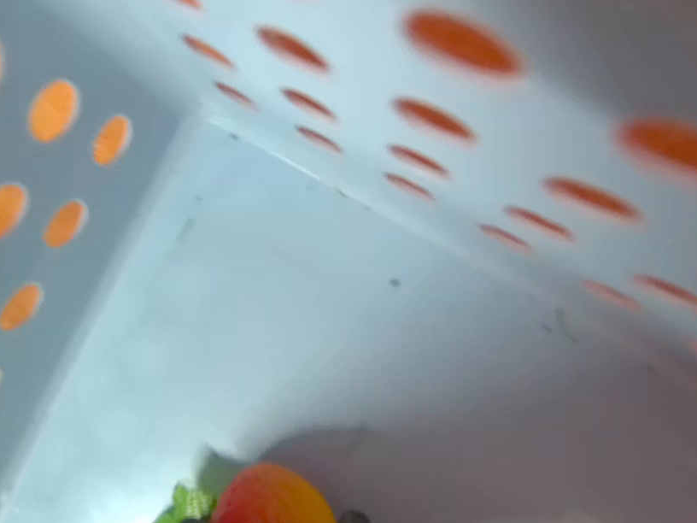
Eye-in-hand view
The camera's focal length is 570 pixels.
Question: What's the distance to the surface at 194,327 from the camera position? No need to be exact.
Answer: 11 centimeters

Question: How far back from the lens is the surface at 87,289? No need to be exact.
Answer: 10 centimeters

Question: what is distance of the surface at 381,339 to the camera
No need to be exact.
Answer: 11 centimeters

Question: i need the depth for the surface at 154,296
No need to be exact.
Answer: 11 centimeters

Question: Any idea how far the surface at 381,339 is from the surface at 154,296? No need to be exact.
Answer: 4 centimeters

Question: depth of the surface at 471,500
No need to be exact.
Answer: 10 centimeters

Question: If you measured straight from the surface at 66,185 to the surface at 87,289 with a ruler, what would you get? No need to be exact.
Answer: 3 centimeters

Question: Using depth, how far is the surface at 104,248 from the surface at 194,327? No need to be exact.
Answer: 2 centimeters

